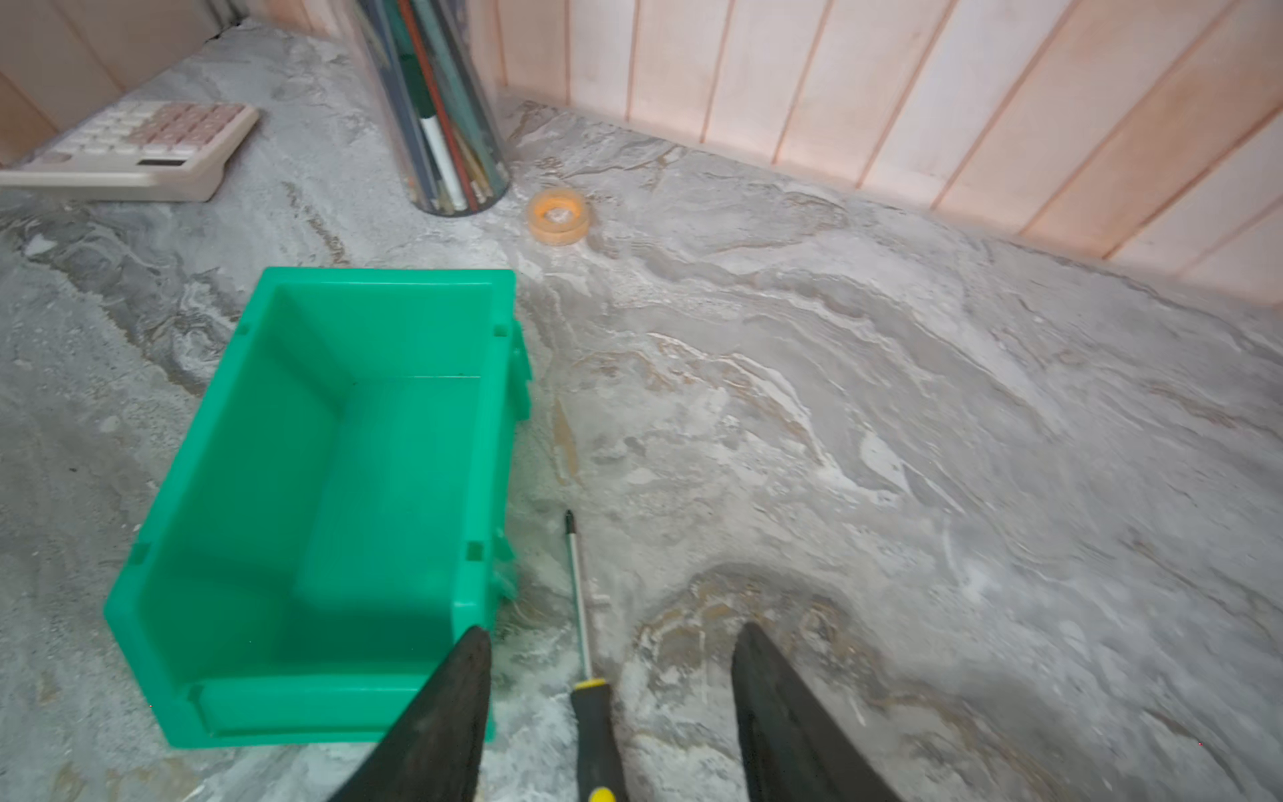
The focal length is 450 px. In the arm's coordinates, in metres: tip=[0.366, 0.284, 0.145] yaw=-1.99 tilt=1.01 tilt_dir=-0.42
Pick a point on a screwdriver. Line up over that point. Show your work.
Screwdriver: pixel (587, 660)
Spot straight below the gripper: (607, 669)
Offset right in the picture ≈ -0.009 m
Offset up in the picture ≈ 0.004 m
Picture right, in the arm's axes = (cos(yaw), sin(yaw)) = (cos(-1.99), sin(-1.99)) = (-0.407, -0.913)
Picture up, in the arm's axes = (-sin(yaw), cos(yaw)) = (0.913, -0.407)
Move = offset right × picture right + offset up × picture up = -0.009 × (-0.407, -0.913) + 0.004 × (0.913, -0.407) = (0.007, 0.007) m
Goal = tip + move = (0.366, 0.284) + (0.007, 0.007) = (0.373, 0.291) m
Distance to move = √(0.007² + 0.007²) = 0.010 m
Lined up already (within 0.02 m)? 0.010 < 0.02, so yes
